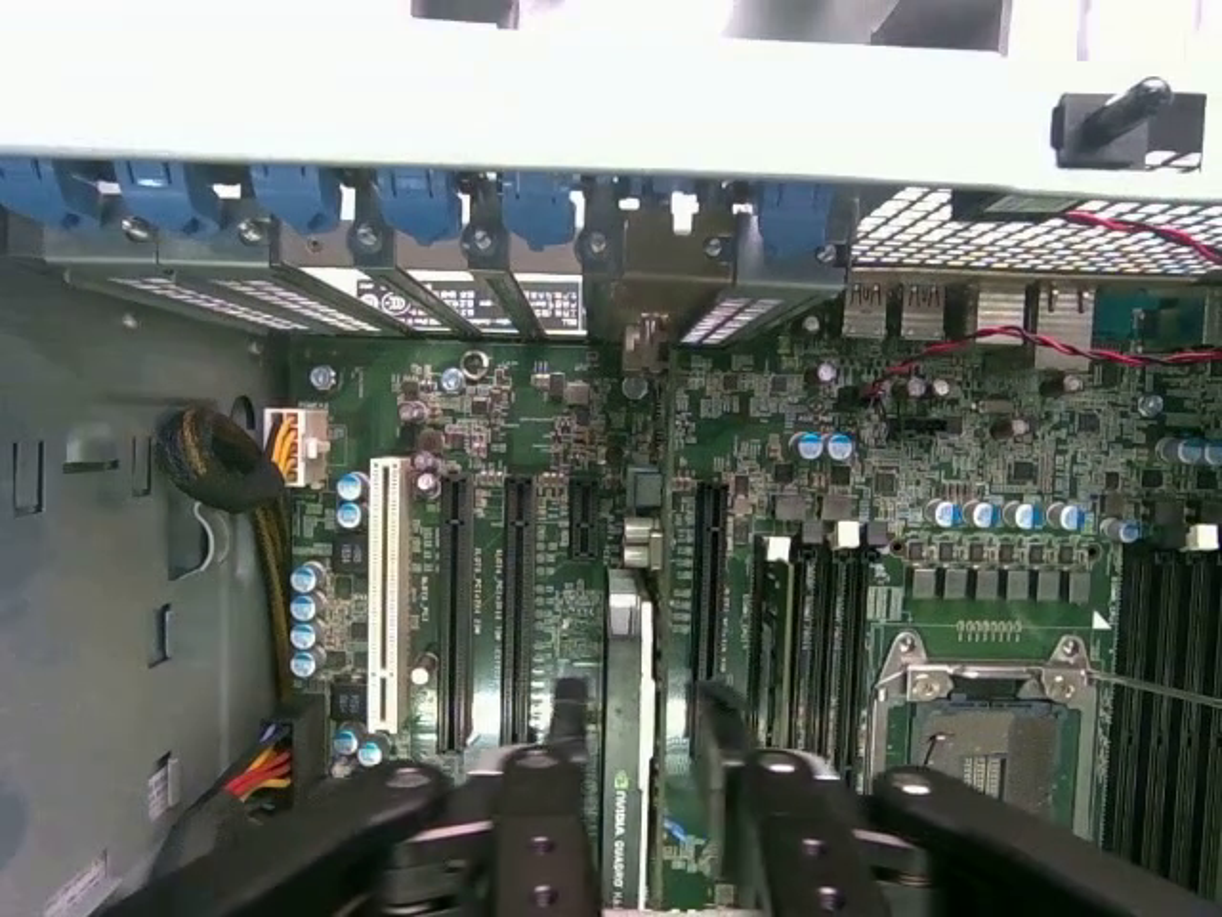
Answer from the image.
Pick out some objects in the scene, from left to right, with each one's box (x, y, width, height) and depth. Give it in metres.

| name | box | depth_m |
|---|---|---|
| blue plastic clip | [0, 159, 101, 70] | 0.119 |
| blue plastic clip | [115, 160, 106, 77] | 0.119 |
| blue plastic clip | [250, 164, 92, 71] | 0.121 |
| silver blue capacitor | [288, 621, 33, 29] | 0.237 |
| silver blue capacitor | [290, 560, 37, 34] | 0.237 |
| silver blue capacitor | [290, 592, 37, 31] | 0.237 |
| green motherboard | [290, 327, 932, 582] | 0.241 |
| silver blue capacitor | [290, 646, 37, 32] | 0.237 |
| silver blue capacitor | [336, 502, 29, 29] | 0.237 |
| silver blue capacitor | [336, 472, 33, 30] | 0.237 |
| white PCI slot | [367, 457, 44, 279] | 0.230 |
| blue plastic clip | [374, 168, 88, 78] | 0.121 |
| black memory slot | [437, 476, 37, 275] | 0.244 |
| black memory slot | [500, 476, 37, 269] | 0.245 |
| blue plastic clip | [502, 172, 75, 78] | 0.122 |
| black memory slot | [569, 478, 29, 82] | 0.242 |
| black memory slot | [687, 483, 42, 254] | 0.241 |
| blue plastic clip | [754, 181, 78, 79] | 0.122 |
| silver blue capacitor | [790, 432, 35, 28] | 0.238 |
| silver blue capacitor | [825, 434, 30, 28] | 0.237 |

